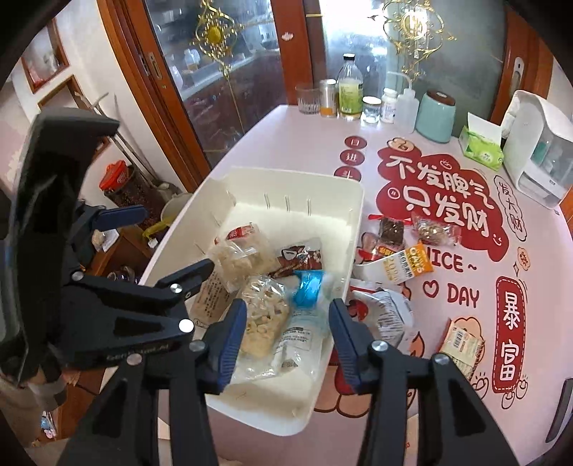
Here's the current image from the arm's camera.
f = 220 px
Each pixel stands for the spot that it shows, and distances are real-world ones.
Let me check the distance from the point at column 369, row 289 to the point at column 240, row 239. 18.4 centimetres
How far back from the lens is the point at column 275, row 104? The camera is 69.1 centimetres from the point at column 275, row 104.
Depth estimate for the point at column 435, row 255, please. 30.0 centimetres, roughly.
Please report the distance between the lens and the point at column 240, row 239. Approximately 30.3 centimetres.
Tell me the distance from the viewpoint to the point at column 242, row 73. Its depth is about 60.9 centimetres.
